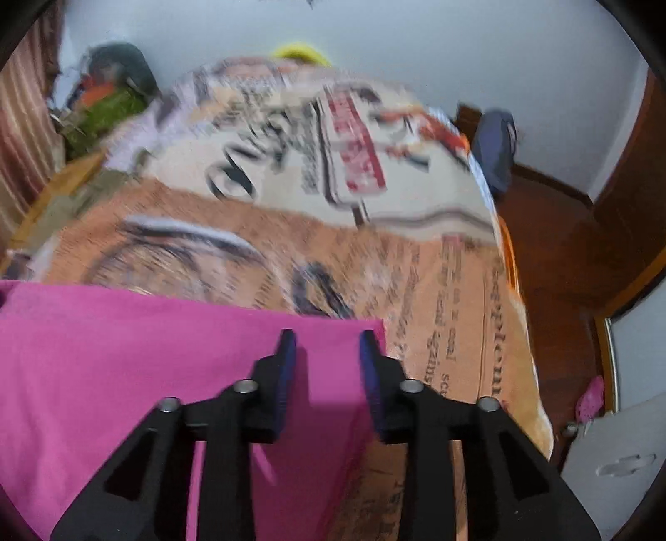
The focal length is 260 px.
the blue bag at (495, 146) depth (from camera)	90.4 cm
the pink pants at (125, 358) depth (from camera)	11.1 cm
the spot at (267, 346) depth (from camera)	12.9 cm
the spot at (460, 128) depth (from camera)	57.8 cm
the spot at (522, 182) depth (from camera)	116.2 cm
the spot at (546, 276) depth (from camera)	81.8 cm
